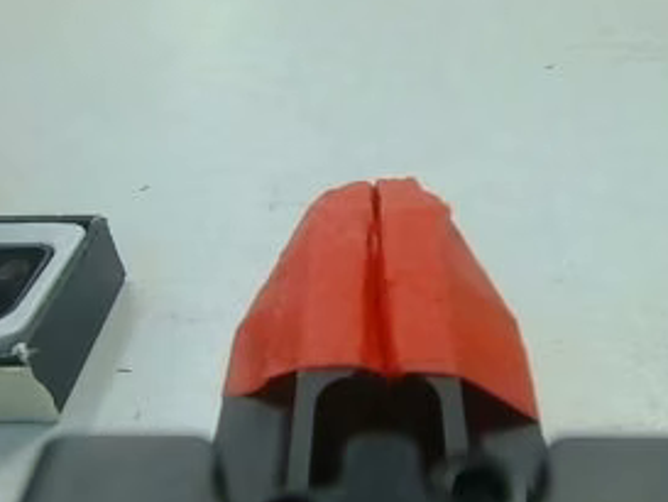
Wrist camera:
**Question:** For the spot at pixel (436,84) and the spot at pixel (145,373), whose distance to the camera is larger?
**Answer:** the spot at pixel (436,84)

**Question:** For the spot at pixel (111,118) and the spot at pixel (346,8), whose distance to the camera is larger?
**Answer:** the spot at pixel (346,8)

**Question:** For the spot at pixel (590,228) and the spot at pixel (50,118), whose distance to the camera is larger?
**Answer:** the spot at pixel (50,118)

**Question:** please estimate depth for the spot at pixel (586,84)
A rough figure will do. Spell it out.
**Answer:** twenty-five centimetres

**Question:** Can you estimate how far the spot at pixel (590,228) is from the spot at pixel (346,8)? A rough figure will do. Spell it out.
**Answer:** eighteen centimetres

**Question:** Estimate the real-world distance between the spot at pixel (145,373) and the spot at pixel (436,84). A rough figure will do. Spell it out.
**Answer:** fifteen centimetres

